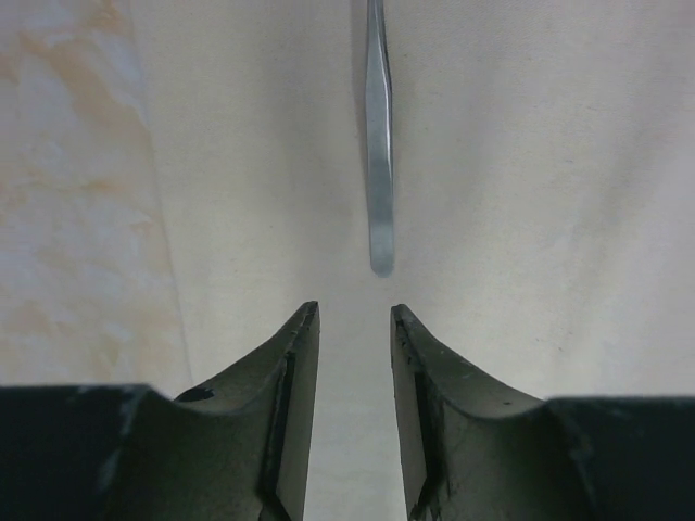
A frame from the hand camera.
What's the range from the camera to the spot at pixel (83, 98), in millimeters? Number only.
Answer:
180
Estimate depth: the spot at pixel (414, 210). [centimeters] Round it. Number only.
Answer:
18
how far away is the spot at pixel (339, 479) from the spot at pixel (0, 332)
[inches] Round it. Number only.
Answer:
9
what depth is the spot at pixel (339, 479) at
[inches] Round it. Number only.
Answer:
11
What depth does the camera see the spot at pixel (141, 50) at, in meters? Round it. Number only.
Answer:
0.17
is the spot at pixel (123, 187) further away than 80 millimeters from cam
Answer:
Yes
